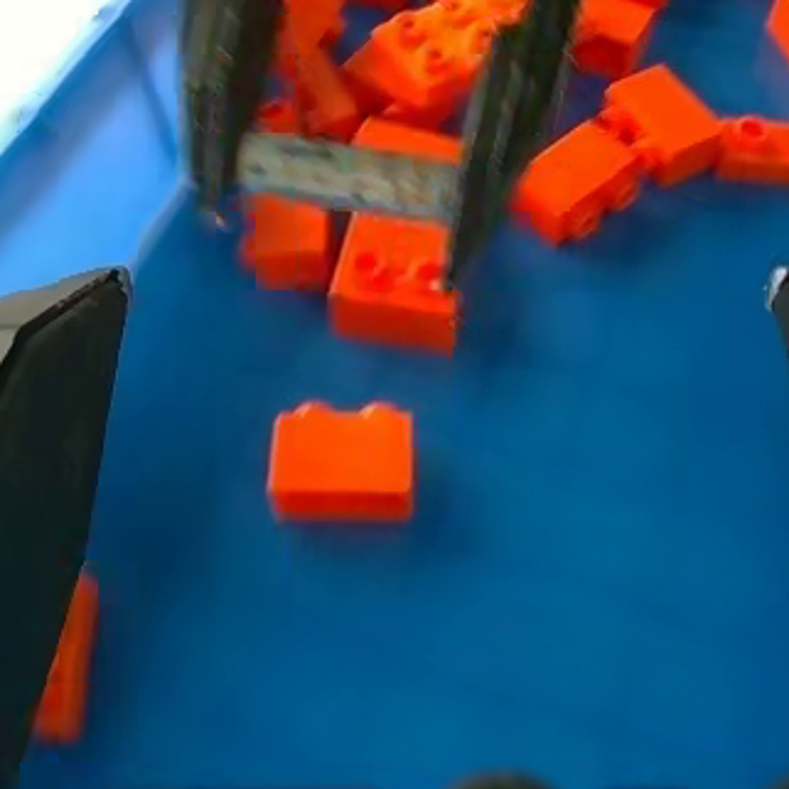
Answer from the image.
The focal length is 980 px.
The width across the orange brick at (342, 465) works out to 1.2 in.
